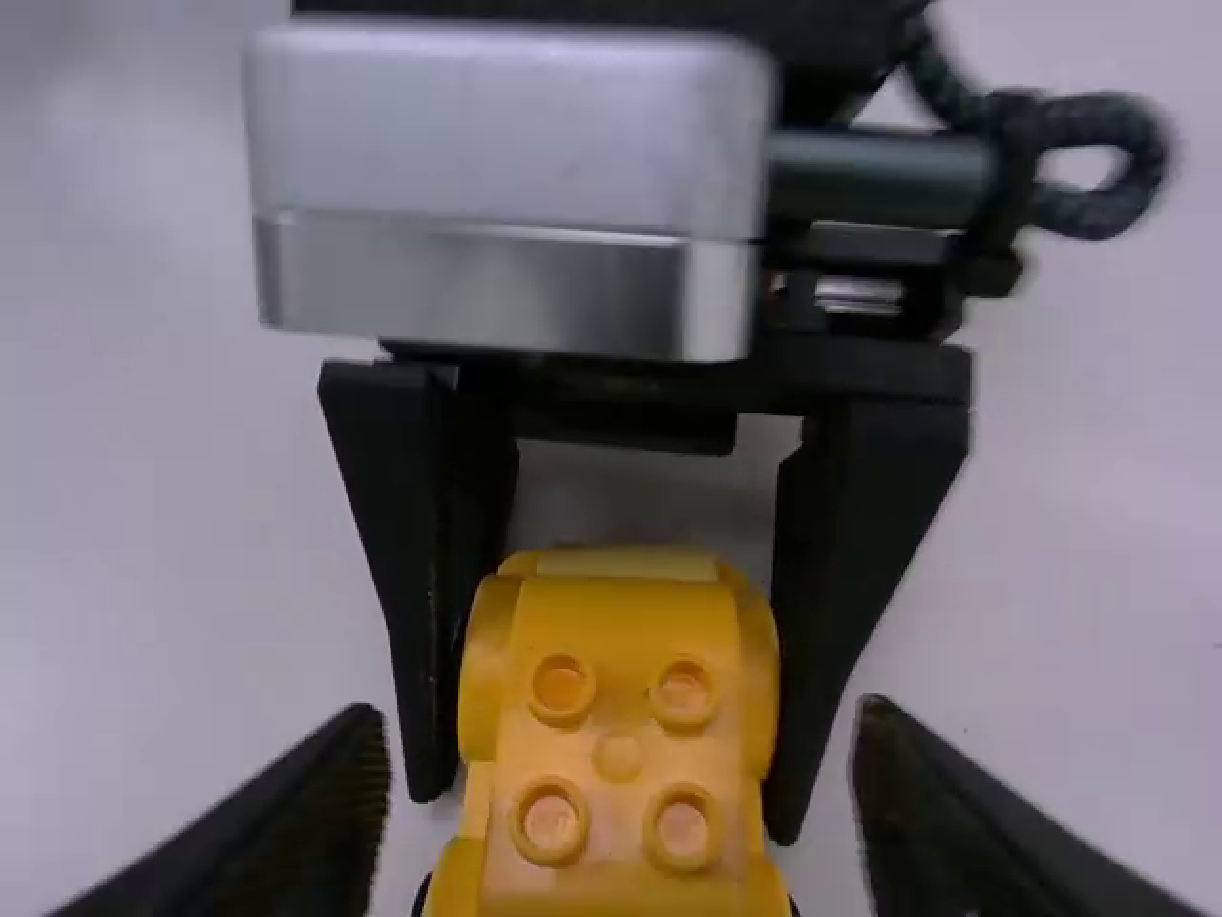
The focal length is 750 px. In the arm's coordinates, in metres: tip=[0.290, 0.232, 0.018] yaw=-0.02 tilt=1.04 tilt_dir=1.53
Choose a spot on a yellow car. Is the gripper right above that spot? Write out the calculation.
Yellow car: at (619, 757)
Where the gripper would land: (618, 742)
Gap right in the picture ≈ 0.000 m
Gap up in the picture ≈ -0.002 m
Picture right, in the arm's axes = (cos(yaw), sin(yaw)) = (cos(-0.02), sin(-0.02)) = (1.000, -0.020)
Picture up, in the arm's axes = (-sin(yaw), cos(yaw)) = (0.020, 1.000)
Move = gap right × picture right + gap up × picture up = 0.000 × (1.000, -0.020) + (-0.002) × (0.020, 1.000) = (0.000, -0.002) m
Goal = tip + move = (0.290, 0.232) + (0.000, -0.002) = (0.290, 0.230) m
Length of the move = √(0.000² + (-0.002)²) = 0.002 m
Lined up (within 0.02 m)? 0.002 < 0.02, so yes
